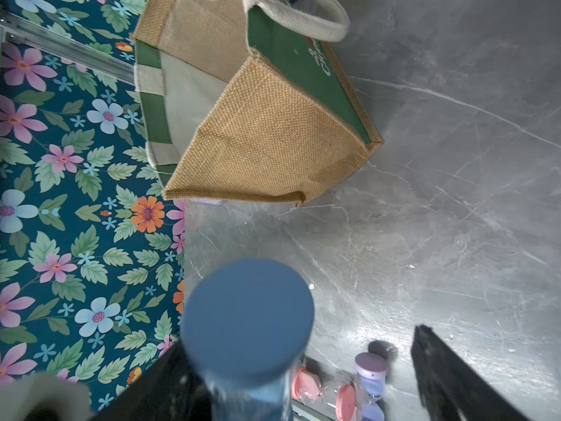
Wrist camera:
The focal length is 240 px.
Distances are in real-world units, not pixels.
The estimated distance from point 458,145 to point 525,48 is 111 mm.
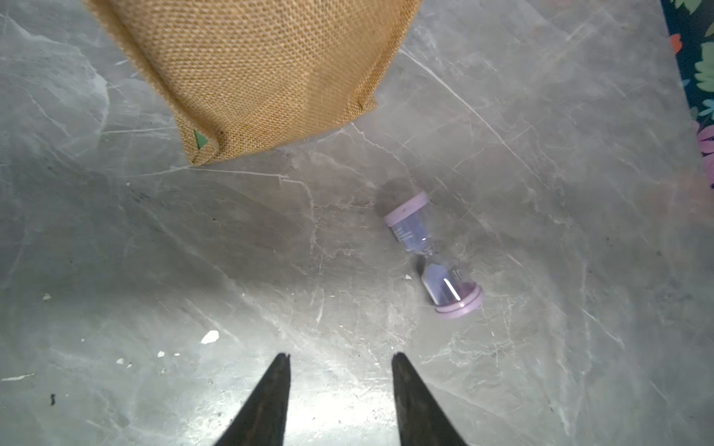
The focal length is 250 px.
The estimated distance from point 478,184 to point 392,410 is 225 mm.
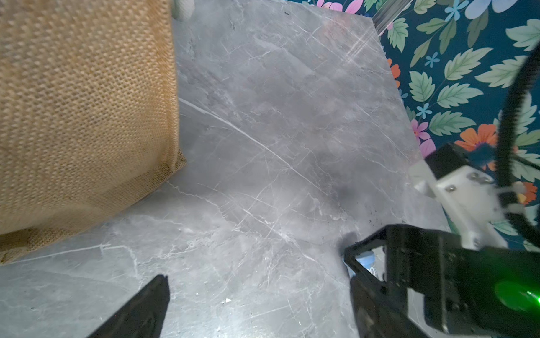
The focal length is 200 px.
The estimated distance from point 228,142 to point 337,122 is 209 mm.
